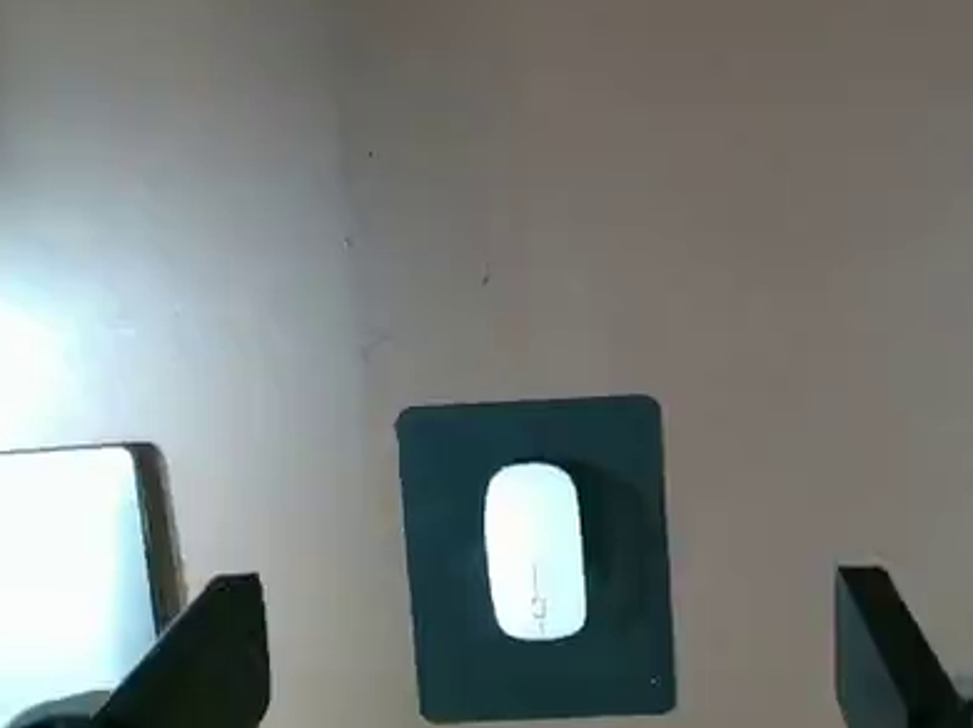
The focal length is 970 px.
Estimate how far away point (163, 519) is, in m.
0.61
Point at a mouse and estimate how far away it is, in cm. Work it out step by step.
Position in the image: (537, 554)
Edges: (528, 465), (539, 639)
Size in pixels = sqrt((539 - 528)**2 + (639 - 465)**2) = 174 px
Physical size ~ 10.8 cm
Distance from the camera = focal length * physical size / size in pixels = 970 * 10.8 / 174 = 60.2 cm
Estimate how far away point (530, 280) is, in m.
0.59
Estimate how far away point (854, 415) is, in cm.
59.1
